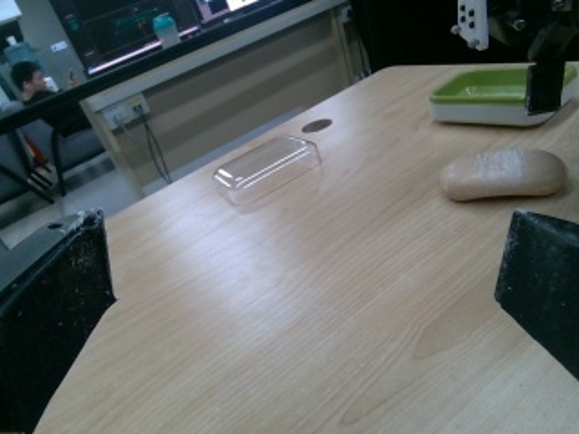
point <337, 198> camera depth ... 0.430m
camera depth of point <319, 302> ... 0.308m
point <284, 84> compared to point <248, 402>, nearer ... point <248, 402>
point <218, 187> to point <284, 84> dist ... 1.342m
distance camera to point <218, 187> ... 0.545m
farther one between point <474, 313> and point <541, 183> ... point <541, 183>
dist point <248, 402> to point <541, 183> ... 0.274m
